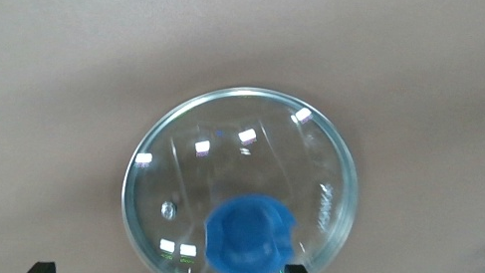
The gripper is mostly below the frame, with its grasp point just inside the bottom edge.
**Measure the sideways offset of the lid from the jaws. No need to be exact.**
0.04 metres to the right, roughly.

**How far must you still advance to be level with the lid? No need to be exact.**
Around 0.12 metres to go.

